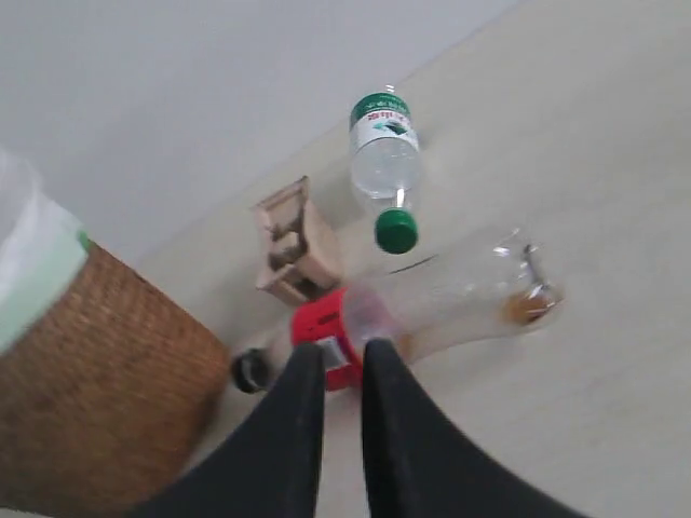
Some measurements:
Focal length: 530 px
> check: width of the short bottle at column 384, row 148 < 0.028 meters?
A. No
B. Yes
A
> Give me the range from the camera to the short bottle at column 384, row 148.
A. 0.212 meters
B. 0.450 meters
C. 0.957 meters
B
